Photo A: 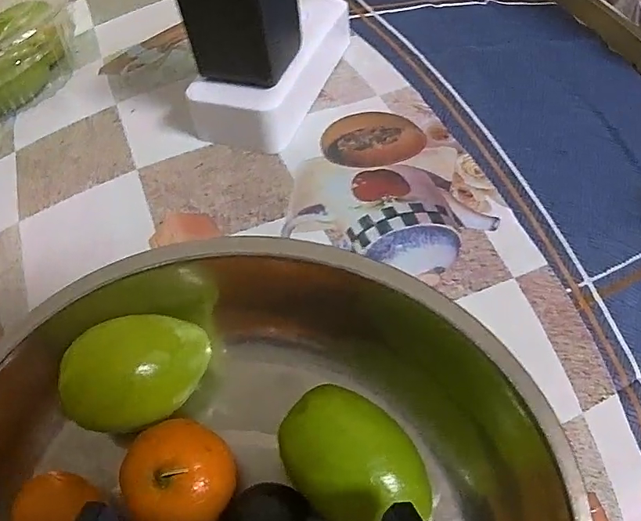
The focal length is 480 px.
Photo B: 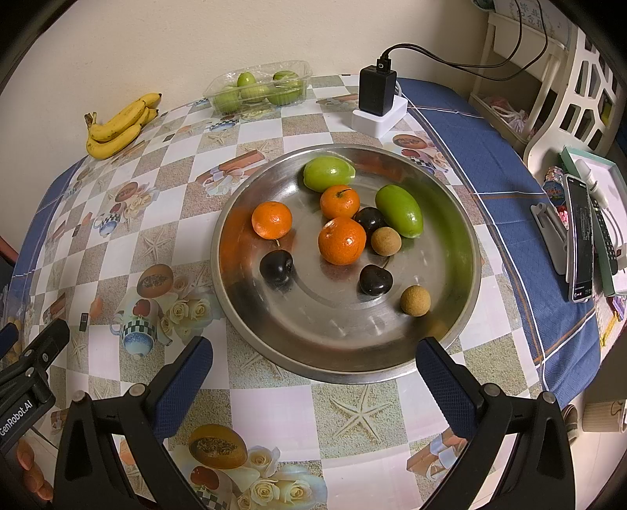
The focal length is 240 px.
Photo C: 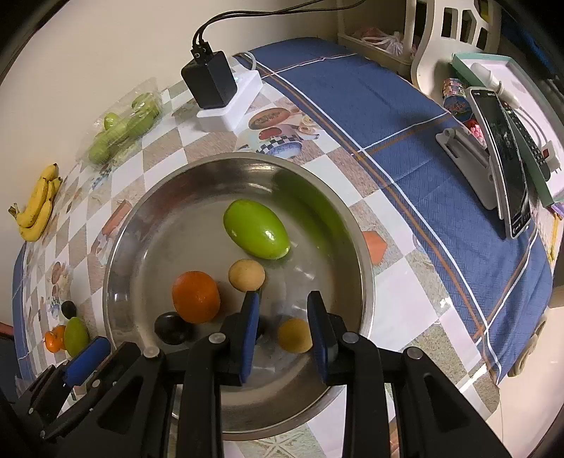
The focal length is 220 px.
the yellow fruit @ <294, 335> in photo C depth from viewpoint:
5.2 in.
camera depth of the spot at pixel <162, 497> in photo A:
4.7 in.
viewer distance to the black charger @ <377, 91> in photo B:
9.2 in.
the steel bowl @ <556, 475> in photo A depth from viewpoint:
4.8 in.
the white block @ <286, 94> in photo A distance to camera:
8.2 in.
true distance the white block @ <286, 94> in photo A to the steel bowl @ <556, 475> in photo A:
7.2 in.
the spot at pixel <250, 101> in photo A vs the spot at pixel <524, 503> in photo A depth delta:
3.0 in.
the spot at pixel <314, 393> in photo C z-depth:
4.4 in.
